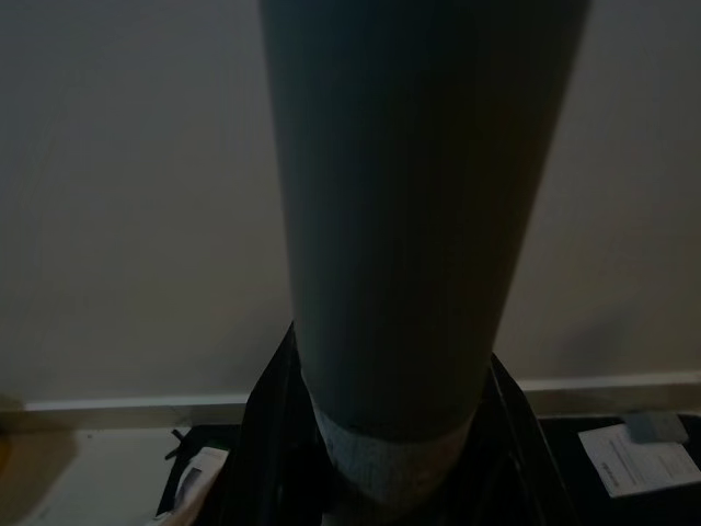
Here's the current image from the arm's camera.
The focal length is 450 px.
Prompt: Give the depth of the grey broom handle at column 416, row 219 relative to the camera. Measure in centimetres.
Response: About 5.0 cm.

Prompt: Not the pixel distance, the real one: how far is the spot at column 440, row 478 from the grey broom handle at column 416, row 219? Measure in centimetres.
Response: I get 4.1 cm.

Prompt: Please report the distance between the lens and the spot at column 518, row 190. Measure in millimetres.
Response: It's 51 mm away.

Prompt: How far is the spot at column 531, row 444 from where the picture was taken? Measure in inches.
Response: It's roughly 2.5 in from the lens.

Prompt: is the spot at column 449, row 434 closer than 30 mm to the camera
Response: Nope.

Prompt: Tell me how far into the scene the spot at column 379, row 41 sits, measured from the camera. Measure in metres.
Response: Close to 0.042 m.

